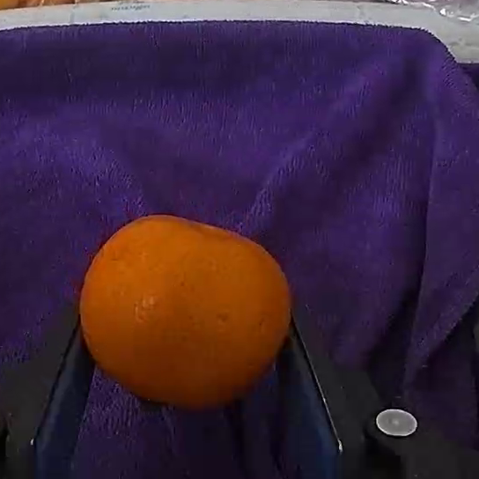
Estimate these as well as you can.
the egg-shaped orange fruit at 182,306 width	1.6 in
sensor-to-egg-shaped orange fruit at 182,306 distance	3.9 in
